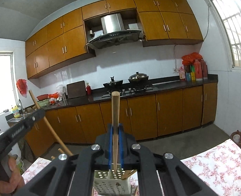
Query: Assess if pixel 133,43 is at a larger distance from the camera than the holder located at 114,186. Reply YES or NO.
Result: YES.
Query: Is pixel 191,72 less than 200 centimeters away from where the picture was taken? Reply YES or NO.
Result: YES.
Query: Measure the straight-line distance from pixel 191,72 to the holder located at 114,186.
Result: About 1910 millimeters, straight-line.
